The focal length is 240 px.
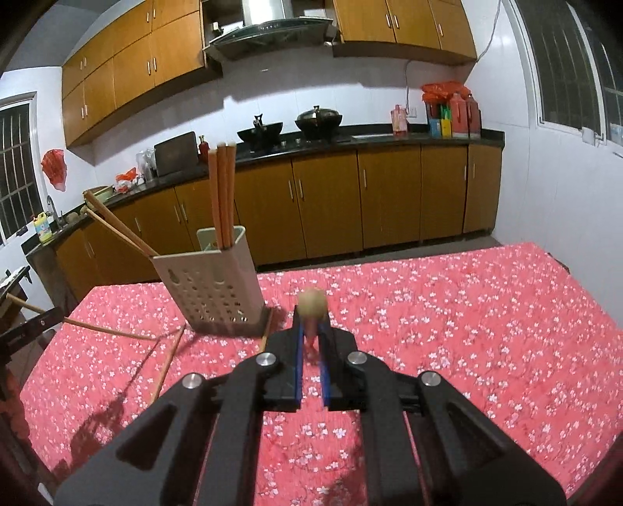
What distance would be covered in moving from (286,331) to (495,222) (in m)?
2.106

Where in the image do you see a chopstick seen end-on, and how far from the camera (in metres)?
(312,302), 0.106 metres

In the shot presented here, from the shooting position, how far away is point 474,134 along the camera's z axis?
4.520 ft

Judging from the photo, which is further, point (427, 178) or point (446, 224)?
point (446, 224)

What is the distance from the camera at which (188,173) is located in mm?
1378

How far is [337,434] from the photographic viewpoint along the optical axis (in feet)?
0.610

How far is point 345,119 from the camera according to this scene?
65.52 inches

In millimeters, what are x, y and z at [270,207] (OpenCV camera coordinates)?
(-240, -282, 1415)

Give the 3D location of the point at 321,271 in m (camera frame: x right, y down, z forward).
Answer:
(0.021, 0.032, 0.441)

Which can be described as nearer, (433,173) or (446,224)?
(433,173)

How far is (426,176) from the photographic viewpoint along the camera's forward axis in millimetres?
1348

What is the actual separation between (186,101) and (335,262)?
70.85 inches

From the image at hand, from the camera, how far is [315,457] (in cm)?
16.6

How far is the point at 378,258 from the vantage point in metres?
1.586

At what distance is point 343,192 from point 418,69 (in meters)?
1.411

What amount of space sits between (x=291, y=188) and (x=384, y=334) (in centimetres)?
119.7

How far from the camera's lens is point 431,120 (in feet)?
4.988

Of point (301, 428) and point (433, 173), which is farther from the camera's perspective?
point (433, 173)
